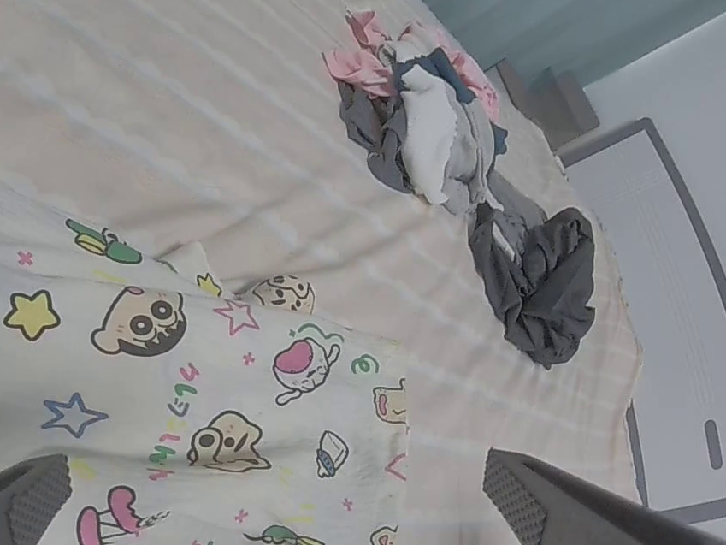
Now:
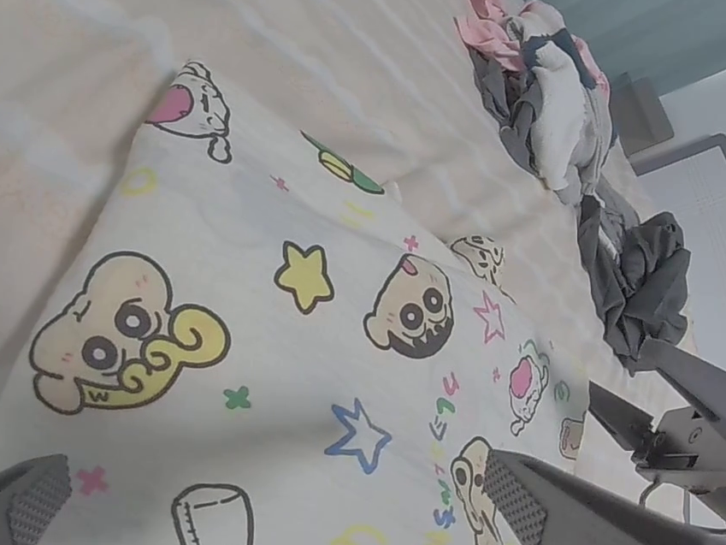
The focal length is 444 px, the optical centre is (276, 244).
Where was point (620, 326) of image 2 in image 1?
[522, 325]
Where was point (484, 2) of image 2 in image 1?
[364, 29]
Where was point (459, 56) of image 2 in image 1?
[322, 91]
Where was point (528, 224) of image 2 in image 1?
[390, 245]
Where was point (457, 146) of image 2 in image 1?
[300, 186]
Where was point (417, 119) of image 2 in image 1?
[252, 169]
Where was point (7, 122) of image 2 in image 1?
out of view
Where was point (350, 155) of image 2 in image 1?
[165, 220]
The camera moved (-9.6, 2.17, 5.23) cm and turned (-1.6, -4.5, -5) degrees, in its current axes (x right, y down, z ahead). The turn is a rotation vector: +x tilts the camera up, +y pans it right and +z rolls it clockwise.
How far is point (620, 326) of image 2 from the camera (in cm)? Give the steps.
In image 1: (522, 325)
Lens distortion: too large to triangulate
Depth by eye ≈ 56.8 cm
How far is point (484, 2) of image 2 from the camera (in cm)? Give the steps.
In image 1: (364, 29)
Lens distortion: too large to triangulate
Depth by eye ≈ 59.7 cm
